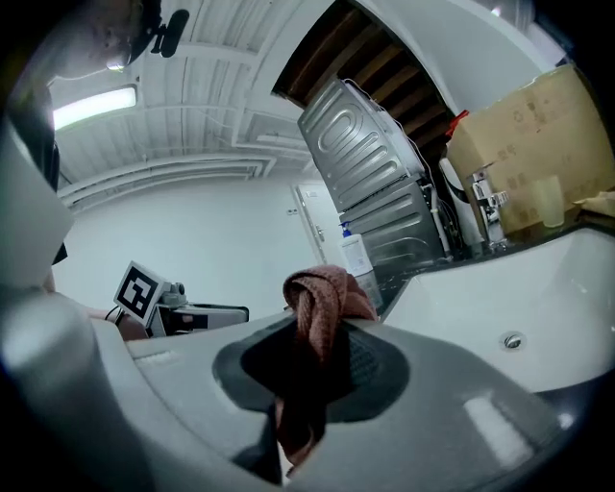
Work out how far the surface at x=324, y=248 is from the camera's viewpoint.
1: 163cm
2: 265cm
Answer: 2
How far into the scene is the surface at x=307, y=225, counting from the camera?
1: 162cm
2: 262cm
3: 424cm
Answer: 2
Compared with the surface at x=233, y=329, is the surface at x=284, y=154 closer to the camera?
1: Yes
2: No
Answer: 2
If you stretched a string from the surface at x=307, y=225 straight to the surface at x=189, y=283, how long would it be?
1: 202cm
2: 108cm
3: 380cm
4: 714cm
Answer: 1
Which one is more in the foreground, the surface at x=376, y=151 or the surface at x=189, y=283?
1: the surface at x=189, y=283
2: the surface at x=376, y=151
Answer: 2
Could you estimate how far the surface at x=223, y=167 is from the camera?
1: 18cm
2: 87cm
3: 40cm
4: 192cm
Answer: 4
